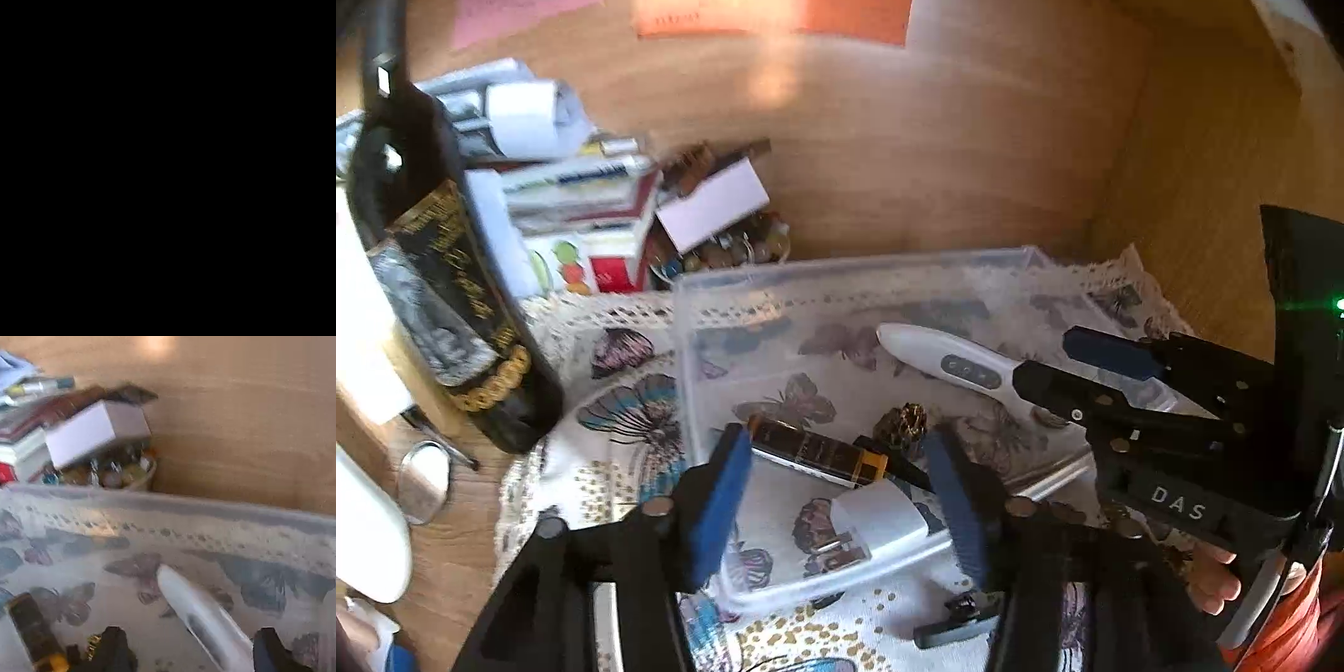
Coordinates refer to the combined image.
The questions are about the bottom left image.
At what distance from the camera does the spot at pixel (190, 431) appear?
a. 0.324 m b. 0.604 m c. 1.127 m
a. 0.324 m
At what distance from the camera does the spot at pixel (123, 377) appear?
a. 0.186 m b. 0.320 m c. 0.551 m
b. 0.320 m
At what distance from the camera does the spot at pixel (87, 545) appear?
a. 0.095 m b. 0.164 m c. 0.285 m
c. 0.285 m
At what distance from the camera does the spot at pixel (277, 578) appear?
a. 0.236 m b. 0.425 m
a. 0.236 m
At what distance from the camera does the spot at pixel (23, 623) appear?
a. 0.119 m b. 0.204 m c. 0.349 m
b. 0.204 m
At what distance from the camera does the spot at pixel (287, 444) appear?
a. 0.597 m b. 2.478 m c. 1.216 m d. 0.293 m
d. 0.293 m
